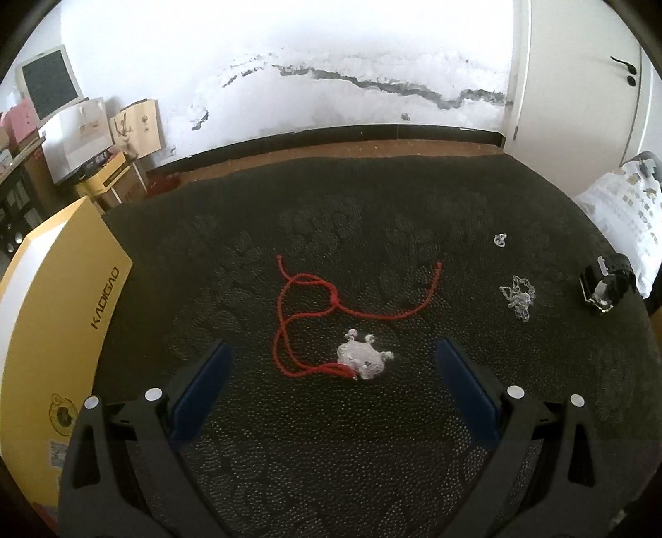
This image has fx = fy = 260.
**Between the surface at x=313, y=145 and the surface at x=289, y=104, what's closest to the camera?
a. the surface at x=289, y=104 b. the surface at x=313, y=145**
a. the surface at x=289, y=104

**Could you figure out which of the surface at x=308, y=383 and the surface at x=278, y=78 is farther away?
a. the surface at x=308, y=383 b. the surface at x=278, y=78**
b. the surface at x=278, y=78

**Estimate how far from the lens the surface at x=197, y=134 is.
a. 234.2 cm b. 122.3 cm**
b. 122.3 cm

